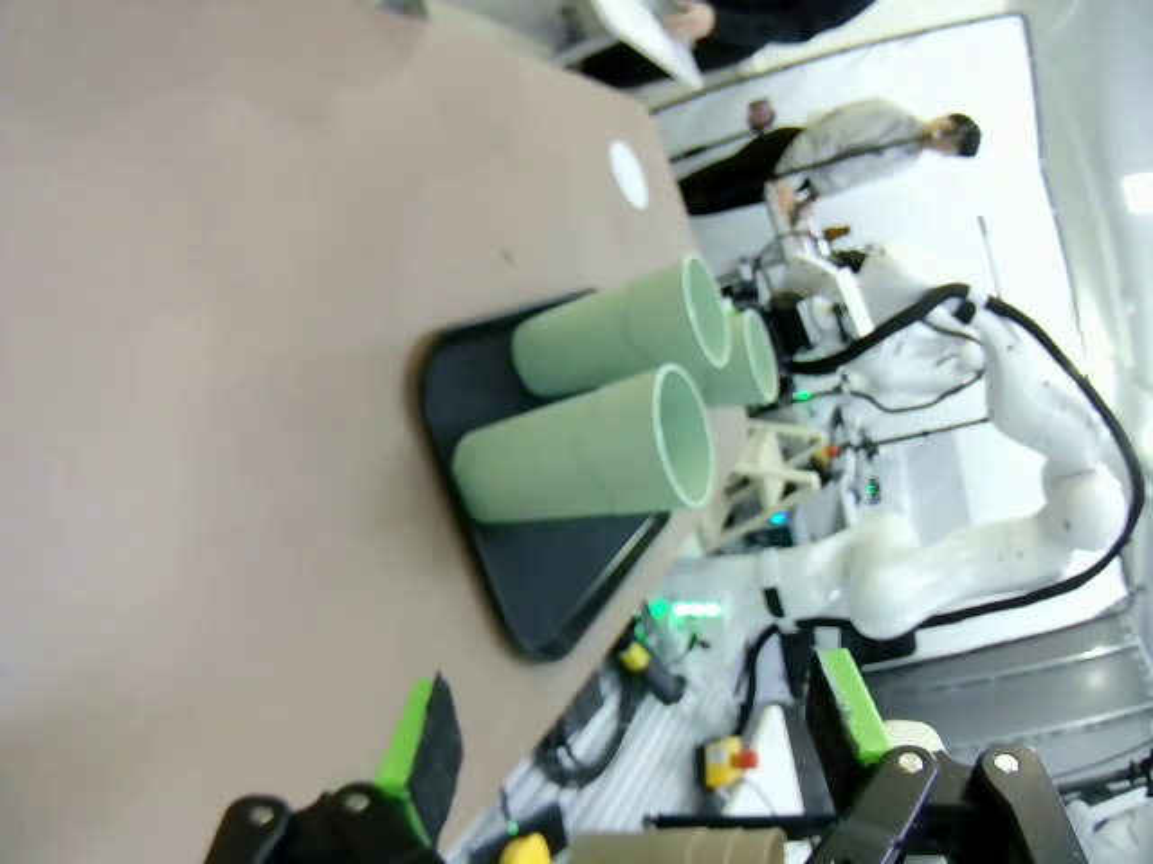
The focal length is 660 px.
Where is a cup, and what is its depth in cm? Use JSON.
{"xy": [622, 449], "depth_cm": 36.7}
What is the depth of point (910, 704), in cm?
352.2
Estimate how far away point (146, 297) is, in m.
0.27
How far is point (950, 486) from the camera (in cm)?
221.3
